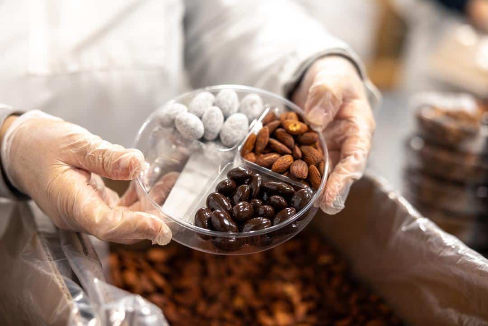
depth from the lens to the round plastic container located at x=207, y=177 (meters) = 0.587
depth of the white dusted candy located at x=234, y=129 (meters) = 0.593
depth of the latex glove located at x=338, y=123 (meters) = 0.663
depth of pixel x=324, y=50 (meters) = 0.685
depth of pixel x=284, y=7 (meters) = 0.788
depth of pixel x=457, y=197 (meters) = 0.855
